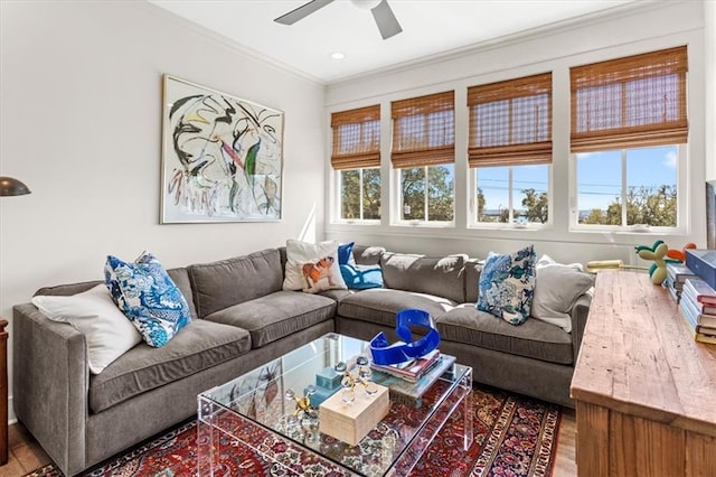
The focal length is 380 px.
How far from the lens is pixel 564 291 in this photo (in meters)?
2.47

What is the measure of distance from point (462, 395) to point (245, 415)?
104 cm

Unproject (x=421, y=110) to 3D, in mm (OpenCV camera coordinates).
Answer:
(631, -1278, 3838)

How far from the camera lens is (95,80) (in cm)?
252

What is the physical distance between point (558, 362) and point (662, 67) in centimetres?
224

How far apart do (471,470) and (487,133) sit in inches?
107

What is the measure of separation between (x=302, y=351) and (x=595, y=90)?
291cm

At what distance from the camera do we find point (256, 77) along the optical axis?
3.63m

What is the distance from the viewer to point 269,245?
3.84 metres

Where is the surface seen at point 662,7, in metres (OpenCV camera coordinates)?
(2.15, -1.63, 2.71)

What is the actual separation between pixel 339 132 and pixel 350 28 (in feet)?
4.71

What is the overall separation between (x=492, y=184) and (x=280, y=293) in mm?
2157

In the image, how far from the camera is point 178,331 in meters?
2.28

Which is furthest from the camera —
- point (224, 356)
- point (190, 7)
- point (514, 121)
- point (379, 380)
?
point (514, 121)

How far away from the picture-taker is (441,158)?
12.2ft

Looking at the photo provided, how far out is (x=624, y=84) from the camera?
9.41ft

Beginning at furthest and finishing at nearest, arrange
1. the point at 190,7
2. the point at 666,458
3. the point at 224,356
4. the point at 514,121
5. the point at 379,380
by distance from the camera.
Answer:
1. the point at 514,121
2. the point at 190,7
3. the point at 224,356
4. the point at 379,380
5. the point at 666,458

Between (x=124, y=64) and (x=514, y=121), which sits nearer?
(x=124, y=64)

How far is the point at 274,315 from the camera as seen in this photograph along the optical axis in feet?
8.84

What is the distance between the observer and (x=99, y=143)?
8.37ft

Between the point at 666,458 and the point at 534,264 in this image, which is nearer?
the point at 666,458

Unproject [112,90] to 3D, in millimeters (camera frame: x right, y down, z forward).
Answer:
(-1663, -1004, 2604)

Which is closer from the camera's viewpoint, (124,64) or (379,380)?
(379,380)
